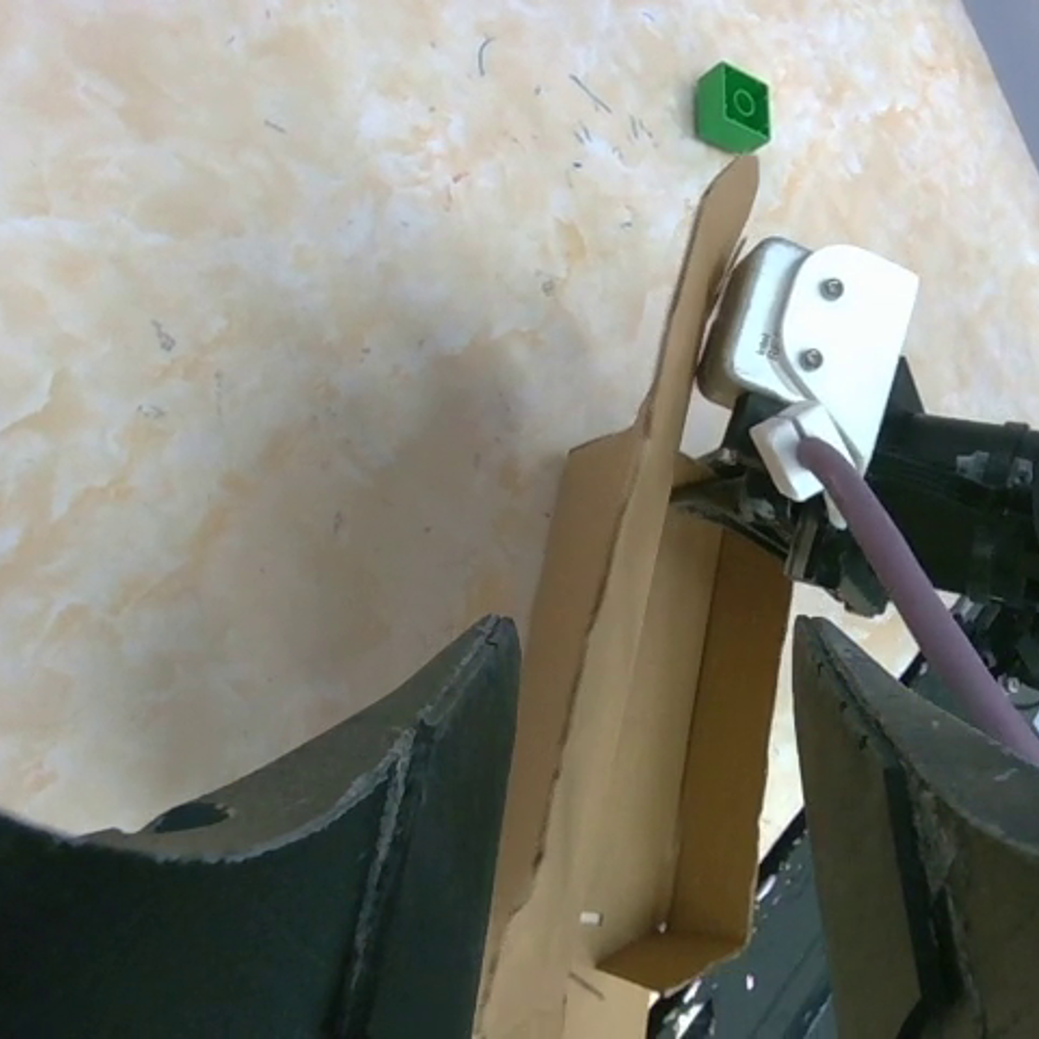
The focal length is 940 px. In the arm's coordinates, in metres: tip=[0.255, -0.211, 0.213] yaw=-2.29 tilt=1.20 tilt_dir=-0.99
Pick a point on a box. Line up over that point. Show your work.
Box: pixel (628, 853)
Going straight down, the gripper lands at: (311, 698)
Error right in the picture ~ 0.116 m
Error up in the picture ~ -0.054 m
Picture right, in the arm's axes = (cos(yaw), sin(yaw)) = (cos(-2.29), sin(-2.29)) = (-0.659, -0.752)
Picture up, in the arm's axes = (-sin(yaw), cos(yaw)) = (0.752, -0.659)
Move = error right * picture right + error up * picture up = 0.116 * (-0.659, -0.752) + (-0.054) * (0.752, -0.659) = (-0.117, -0.052) m
New position = tip + move = (0.255, -0.211) + (-0.117, -0.052) = (0.138, -0.263) m
Length of the move = sqrt((-0.117)**2 + (-0.052)**2) = 0.128 m
Lined up before the move (within 0.02 m)? 0.128 >= 0.02, so no
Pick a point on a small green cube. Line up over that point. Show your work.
Small green cube: pixel (730, 96)
Going straight down, the gripper lands at: (311, 698)
Error right in the picture ~ 0.168 m
Error up in the picture ~ 0.296 m
Picture right, in the arm's axes = (cos(yaw), sin(yaw)) = (cos(-2.29), sin(-2.29)) = (-0.659, -0.752)
Picture up, in the arm's axes = (-sin(yaw), cos(yaw)) = (0.752, -0.659)
Move = error right * picture right + error up * picture up = 0.168 * (-0.659, -0.752) + 0.296 * (0.752, -0.659) = (0.112, -0.321) m
New position = tip + move = (0.255, -0.211) + (0.112, -0.321) = (0.367, -0.532) m
Length of the move = sqrt(0.112**2 + (-0.321)**2) = 0.340 m
Lined up before the move (within 0.02 m)? 0.340 >= 0.02, so no
